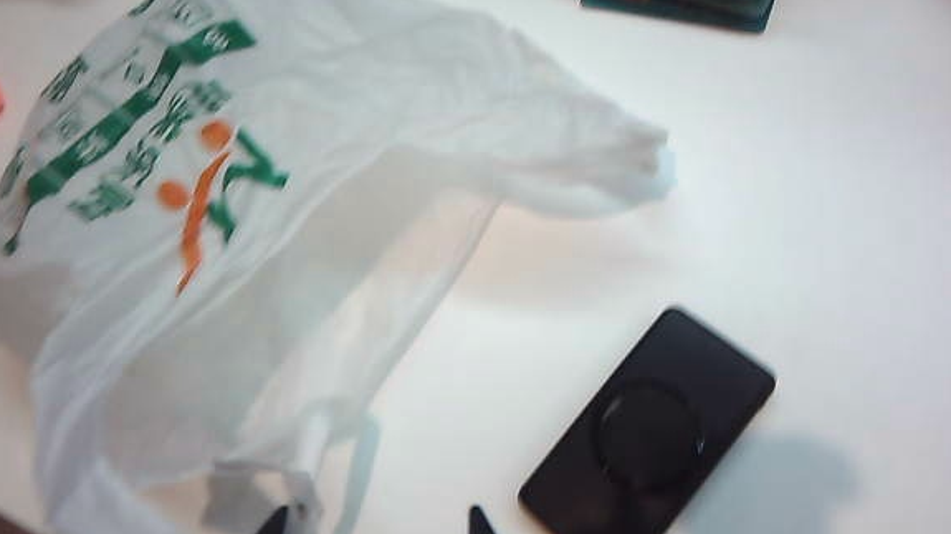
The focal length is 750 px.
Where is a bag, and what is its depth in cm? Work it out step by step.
Position in the image: (250, 189)
Edges: (36, 407), (490, 19)
Span in the image = sqrt((490 - 36)^2 + (407 - 19)^2) = 597 px
True span: about 34.2 cm
Distance from the camera = focal length * true span / span in the image = 750 * 34.2 / 597 = 43.0 cm
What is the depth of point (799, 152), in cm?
46.7
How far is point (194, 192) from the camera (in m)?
0.395
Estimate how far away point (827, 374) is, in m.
0.411
